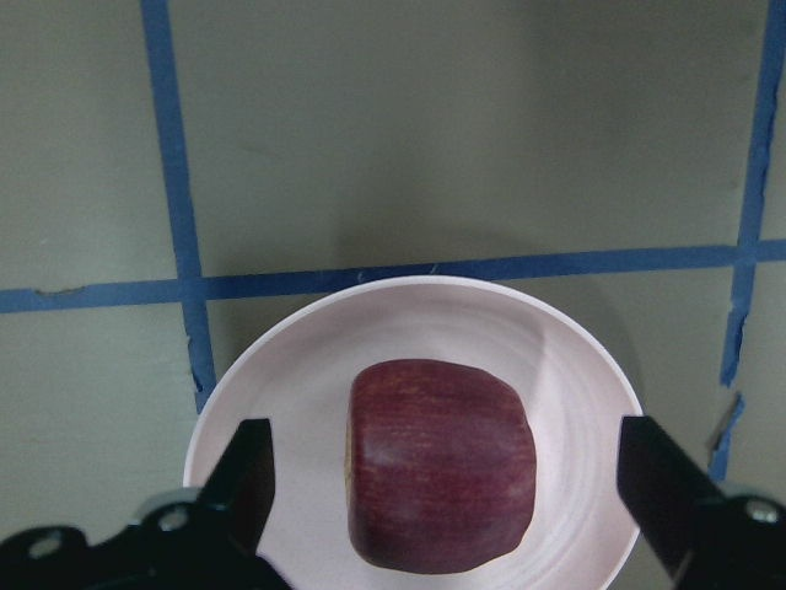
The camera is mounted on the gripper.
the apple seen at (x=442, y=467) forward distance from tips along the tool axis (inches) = 0.8
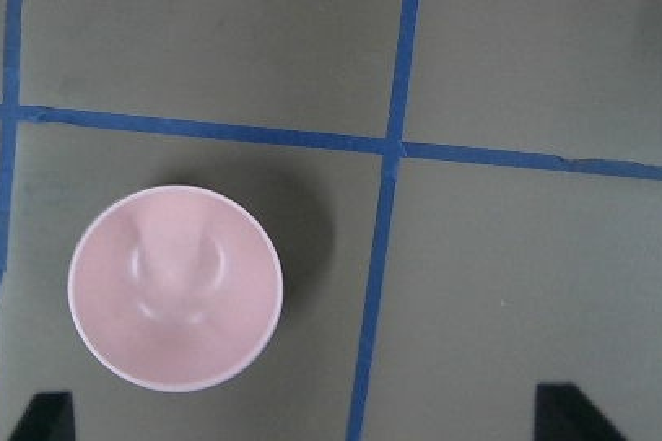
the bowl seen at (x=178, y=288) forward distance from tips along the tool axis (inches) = 12.1
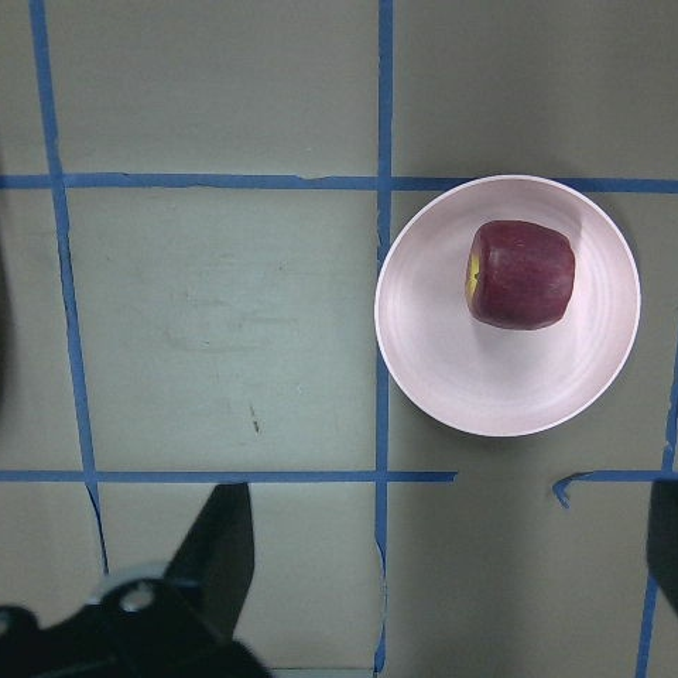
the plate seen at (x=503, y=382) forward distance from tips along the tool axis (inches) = 14.3
